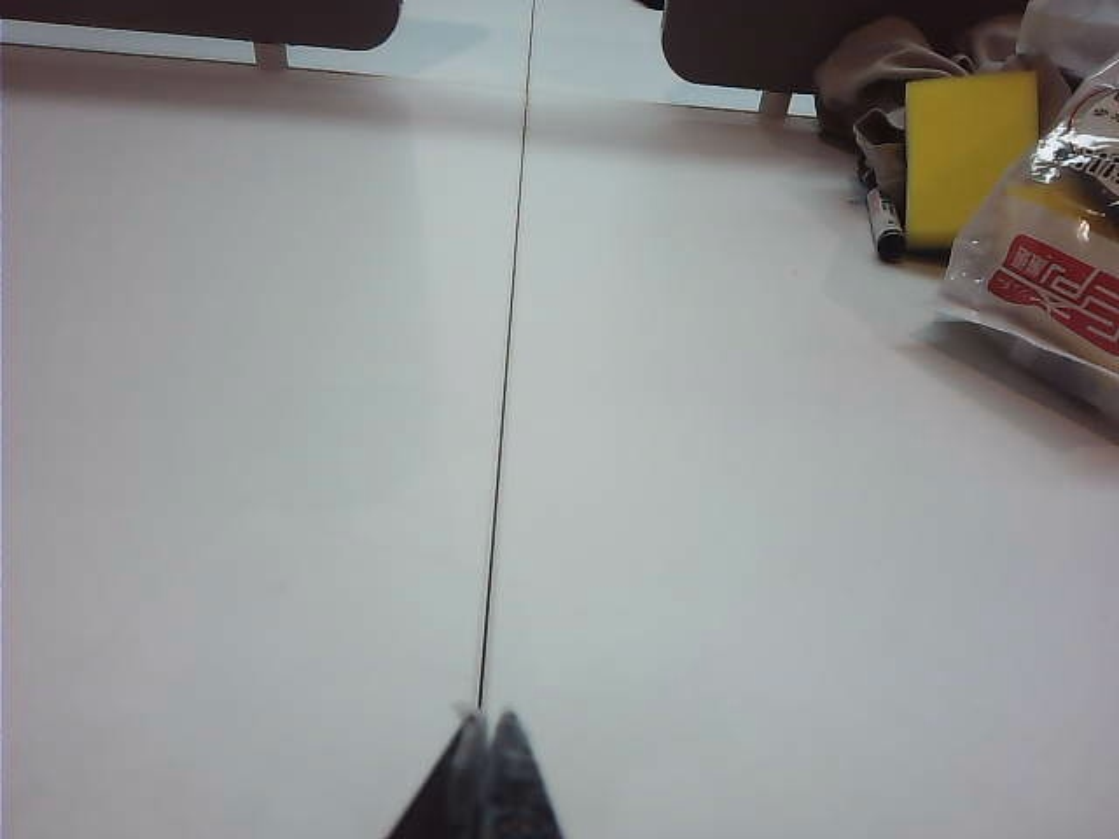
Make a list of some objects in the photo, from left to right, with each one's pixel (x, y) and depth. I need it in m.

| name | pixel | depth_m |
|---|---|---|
| brown cloth | [861, 84] | 0.557 |
| yellow sponge | [962, 133] | 0.460 |
| plastic snack bag | [1037, 264] | 0.353 |

